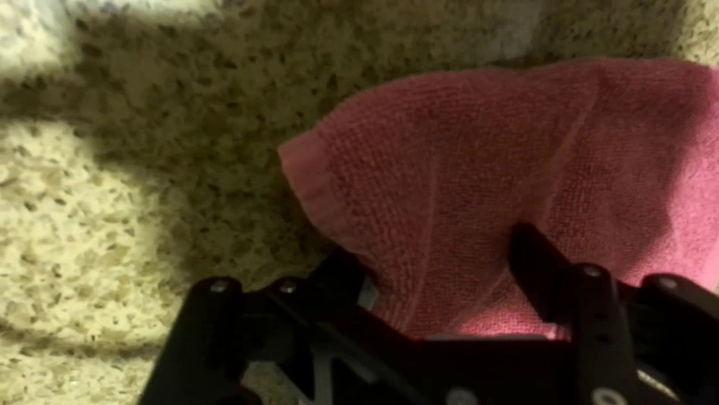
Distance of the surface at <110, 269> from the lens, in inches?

5.0

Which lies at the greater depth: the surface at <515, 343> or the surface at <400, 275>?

surface at <400, 275>

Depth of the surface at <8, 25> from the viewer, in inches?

3.9

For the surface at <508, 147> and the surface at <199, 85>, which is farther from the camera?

surface at <508, 147>

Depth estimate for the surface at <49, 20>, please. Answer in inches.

3.9

